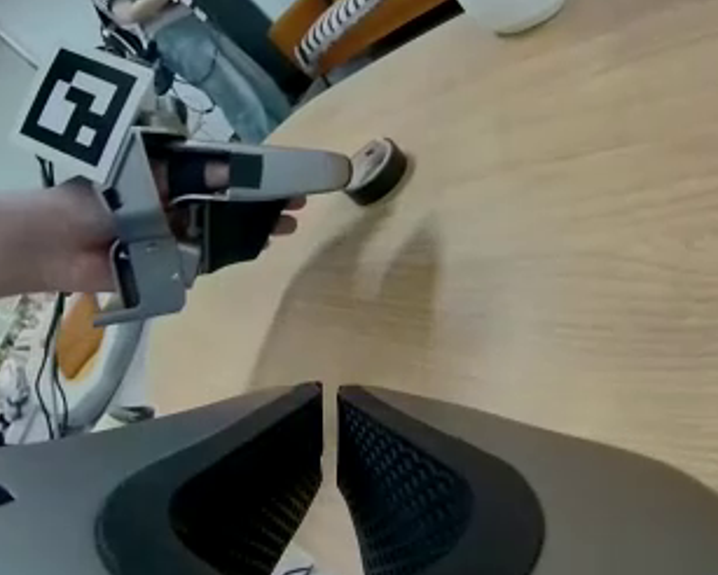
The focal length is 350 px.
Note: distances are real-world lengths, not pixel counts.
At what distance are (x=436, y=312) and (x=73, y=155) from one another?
198 millimetres

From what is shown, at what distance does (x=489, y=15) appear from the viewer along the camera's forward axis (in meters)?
0.230

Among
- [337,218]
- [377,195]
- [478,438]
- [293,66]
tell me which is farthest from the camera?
[293,66]

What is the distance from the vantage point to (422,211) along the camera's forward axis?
22.6cm

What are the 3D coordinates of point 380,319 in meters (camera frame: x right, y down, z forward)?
(0.012, 0.018, 0.207)

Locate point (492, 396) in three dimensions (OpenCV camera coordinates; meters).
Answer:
(0.055, 0.046, 0.145)

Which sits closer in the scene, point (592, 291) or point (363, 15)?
point (592, 291)

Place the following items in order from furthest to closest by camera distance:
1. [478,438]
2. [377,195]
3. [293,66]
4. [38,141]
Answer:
[293,66] > [377,195] > [38,141] > [478,438]

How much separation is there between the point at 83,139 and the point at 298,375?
7.25 inches

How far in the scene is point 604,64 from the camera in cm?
16.9

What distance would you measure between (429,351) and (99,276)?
19.1 centimetres

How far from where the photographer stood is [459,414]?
0.089 metres

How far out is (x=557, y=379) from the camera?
130mm

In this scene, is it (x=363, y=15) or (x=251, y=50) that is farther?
(x=251, y=50)

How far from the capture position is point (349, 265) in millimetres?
248

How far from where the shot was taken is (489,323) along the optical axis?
0.528ft

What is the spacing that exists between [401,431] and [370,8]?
171.8 centimetres

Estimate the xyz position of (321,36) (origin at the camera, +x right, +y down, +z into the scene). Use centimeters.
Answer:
(-17.3, -124.1, 146.3)

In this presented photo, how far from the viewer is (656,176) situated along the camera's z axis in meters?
0.130

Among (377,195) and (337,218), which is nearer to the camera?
(377,195)

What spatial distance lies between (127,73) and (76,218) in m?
0.083

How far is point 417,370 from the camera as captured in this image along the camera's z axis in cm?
17.5

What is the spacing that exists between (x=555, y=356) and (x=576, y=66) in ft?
0.618
